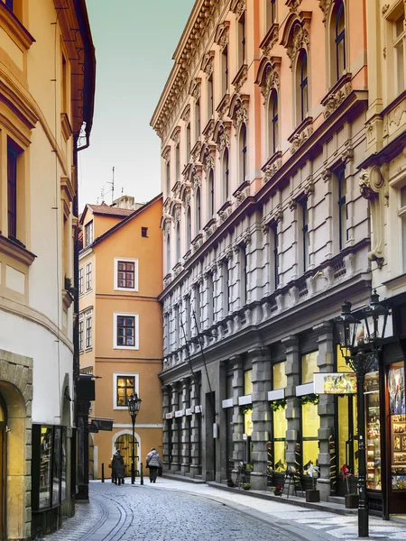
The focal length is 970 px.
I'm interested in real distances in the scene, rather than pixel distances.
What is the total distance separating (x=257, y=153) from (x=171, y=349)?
20.7 metres

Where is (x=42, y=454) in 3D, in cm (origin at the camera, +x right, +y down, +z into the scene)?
(-288, 332, 1739)

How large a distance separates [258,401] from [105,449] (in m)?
22.9

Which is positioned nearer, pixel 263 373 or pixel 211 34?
pixel 263 373

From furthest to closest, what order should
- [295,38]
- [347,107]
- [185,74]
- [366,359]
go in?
1. [185,74]
2. [295,38]
3. [347,107]
4. [366,359]

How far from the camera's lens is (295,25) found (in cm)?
3058

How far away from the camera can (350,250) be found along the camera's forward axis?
24547 millimetres

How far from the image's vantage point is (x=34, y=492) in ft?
54.6

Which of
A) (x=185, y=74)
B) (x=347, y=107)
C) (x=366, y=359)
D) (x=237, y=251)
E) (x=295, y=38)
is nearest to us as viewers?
(x=366, y=359)

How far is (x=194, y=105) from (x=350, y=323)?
31.2 meters

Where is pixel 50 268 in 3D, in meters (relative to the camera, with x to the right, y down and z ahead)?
(-3.06, -0.05, 19.38)

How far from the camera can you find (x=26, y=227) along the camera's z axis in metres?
17.1

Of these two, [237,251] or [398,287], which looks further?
[237,251]

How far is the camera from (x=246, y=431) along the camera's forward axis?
36125 millimetres

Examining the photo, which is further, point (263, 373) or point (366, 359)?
point (263, 373)

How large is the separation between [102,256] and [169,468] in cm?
1316

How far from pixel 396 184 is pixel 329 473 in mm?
8710

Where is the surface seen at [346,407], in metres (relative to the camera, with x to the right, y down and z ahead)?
(3.83, 3.66, 25.91)

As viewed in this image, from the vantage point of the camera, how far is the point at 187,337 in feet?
160

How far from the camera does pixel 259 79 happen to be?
34.6 m

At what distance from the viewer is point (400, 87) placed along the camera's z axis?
2194 cm

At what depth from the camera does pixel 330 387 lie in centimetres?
2317

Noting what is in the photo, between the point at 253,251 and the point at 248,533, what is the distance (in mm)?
16594
